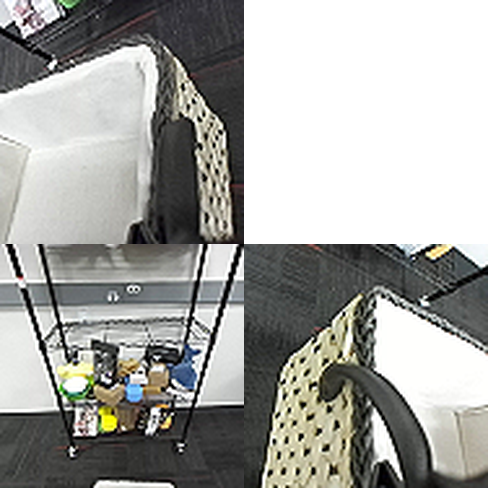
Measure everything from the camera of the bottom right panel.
i need the depth for point (276, 328) Answer: 25.7 in.
How far from the camera would you say point (476, 307) is? Answer: 58.0 in.
how far away is point (253, 276) from the camera in this shot Answer: 25.1 in.
Which of these is closer to the viewer: point (302, 271) or point (478, 323)? Answer: Point (302, 271).
Camera distance of point (294, 299)? Answer: 27.8 in.
Distance, point (247, 289) to point (276, 328)? Answer: 5.0 in.
Work out how far point (478, 323) is from point (294, 299). Answer: 46.0 in.
